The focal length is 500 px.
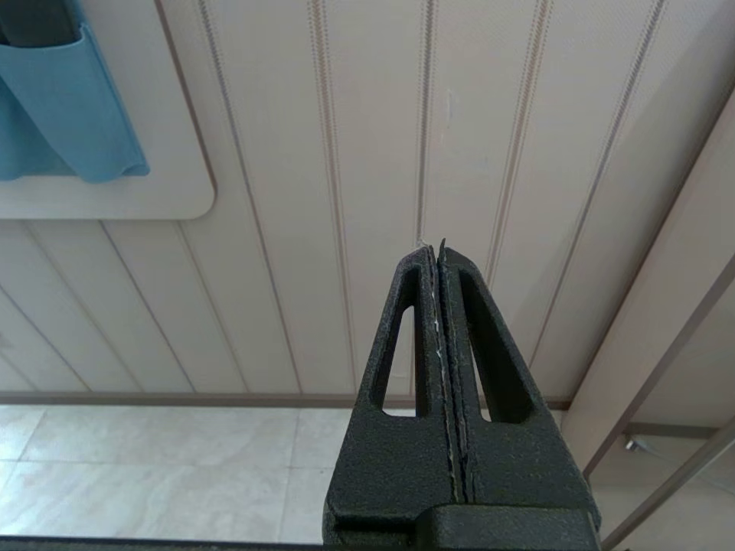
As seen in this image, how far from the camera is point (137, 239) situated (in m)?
0.815

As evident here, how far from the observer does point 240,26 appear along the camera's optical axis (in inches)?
22.38

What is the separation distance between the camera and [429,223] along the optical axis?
2.489ft

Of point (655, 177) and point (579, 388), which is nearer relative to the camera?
point (655, 177)

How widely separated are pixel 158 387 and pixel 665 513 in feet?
3.620

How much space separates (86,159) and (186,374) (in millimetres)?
572

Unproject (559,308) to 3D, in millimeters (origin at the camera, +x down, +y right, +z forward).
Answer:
(60, 341, 879)

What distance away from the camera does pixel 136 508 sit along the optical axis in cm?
102.7

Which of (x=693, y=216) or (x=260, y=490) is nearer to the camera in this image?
(x=693, y=216)

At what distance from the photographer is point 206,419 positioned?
114.1 centimetres

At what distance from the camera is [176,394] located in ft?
3.791

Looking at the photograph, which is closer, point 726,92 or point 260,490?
point 726,92

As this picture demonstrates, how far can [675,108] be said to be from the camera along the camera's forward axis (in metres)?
0.600

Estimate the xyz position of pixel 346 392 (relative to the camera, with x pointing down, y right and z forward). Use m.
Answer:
(0.263, -0.046, 1.125)

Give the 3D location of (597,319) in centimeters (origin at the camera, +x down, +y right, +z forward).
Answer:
(8.1, 41.8, 89.4)

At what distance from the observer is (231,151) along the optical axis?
68.9cm

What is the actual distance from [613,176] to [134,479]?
1070 mm

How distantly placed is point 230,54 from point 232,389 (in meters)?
0.753

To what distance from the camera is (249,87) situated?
619mm

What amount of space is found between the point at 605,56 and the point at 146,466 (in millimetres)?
1114

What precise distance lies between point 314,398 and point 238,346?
0.231 m
